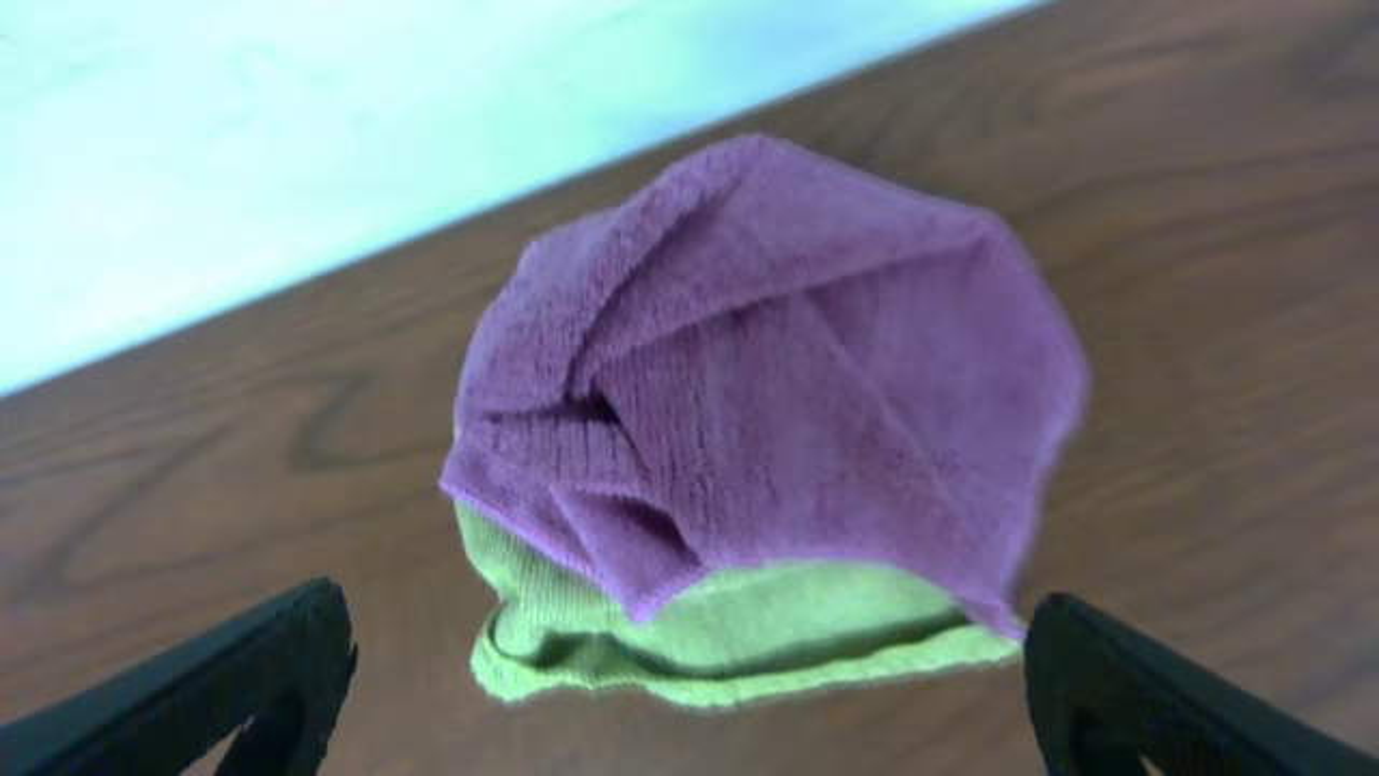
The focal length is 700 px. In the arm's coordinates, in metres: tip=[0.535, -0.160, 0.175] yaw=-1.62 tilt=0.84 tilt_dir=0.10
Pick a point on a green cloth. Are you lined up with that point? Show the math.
Green cloth: pixel (798, 626)
Spot straight below the gripper: (757, 664)
Offset right in the picture ≈ 0.013 m
Offset up in the picture ≈ 0.012 m
Picture right, in the arm's axes = (cos(yaw), sin(yaw)) = (cos(-1.62), sin(-1.62)) = (-0.049, -0.999)
Picture up, in the arm's axes = (-sin(yaw), cos(yaw)) = (0.999, -0.049)
Move = offset right × picture right + offset up × picture up = 0.013 × (-0.049, -0.999) + 0.012 × (0.999, -0.049) = (0.011, -0.014) m
Target = tip + move = (0.535, -0.160) + (0.011, -0.014) = (0.546, -0.174) m
Length of the move = √(0.011² + (-0.014)²) = 0.018 m
Lined up (within 0.02 m)? 0.018 < 0.02, so yes
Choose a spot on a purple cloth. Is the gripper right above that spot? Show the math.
Purple cloth: pixel (772, 380)
Spot straight below the gripper: (757, 664)
Offset right in the picture ≈ 0.010 m
Offset up in the picture ≈ 0.075 m
Picture right, in the arm's axes = (cos(yaw), sin(yaw)) = (cos(-1.62), sin(-1.62)) = (-0.049, -0.999)
Picture up, in the arm's axes = (-sin(yaw), cos(yaw)) = (0.999, -0.049)
Move = offset right × picture right + offset up × picture up = 0.010 × (-0.049, -0.999) + 0.075 × (0.999, -0.049) = (0.074, -0.014) m
Target = tip + move = (0.535, -0.160) + (0.074, -0.014) = (0.609, -0.174) m
Length of the move = √(0.074² + (-0.014)²) = 0.075 m
Lined up (within 0.02 m)? 0.075 ≥ 0.02, so no
